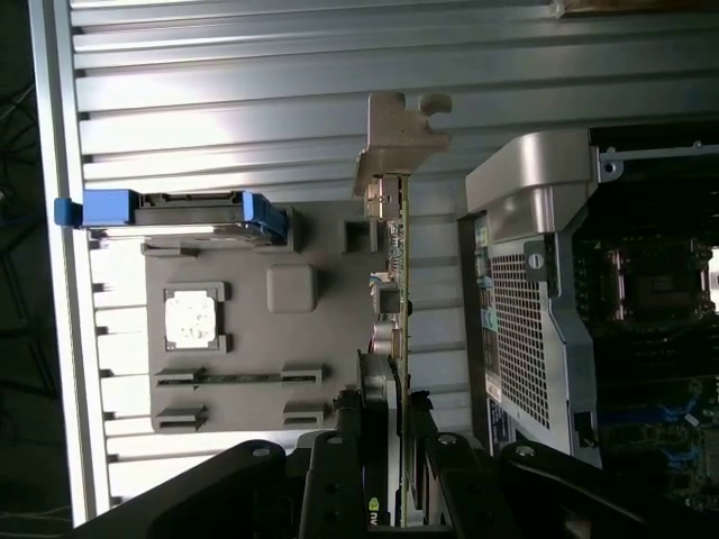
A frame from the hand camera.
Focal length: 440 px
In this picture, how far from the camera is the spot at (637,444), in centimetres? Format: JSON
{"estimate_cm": 39.7}
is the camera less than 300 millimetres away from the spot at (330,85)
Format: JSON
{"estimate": false}
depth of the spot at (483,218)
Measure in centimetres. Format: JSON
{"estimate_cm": 36.8}
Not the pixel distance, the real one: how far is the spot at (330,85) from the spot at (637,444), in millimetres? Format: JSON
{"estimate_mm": 432}
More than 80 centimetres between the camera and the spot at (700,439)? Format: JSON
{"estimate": false}
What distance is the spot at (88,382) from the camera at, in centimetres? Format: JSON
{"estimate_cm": 40.9}
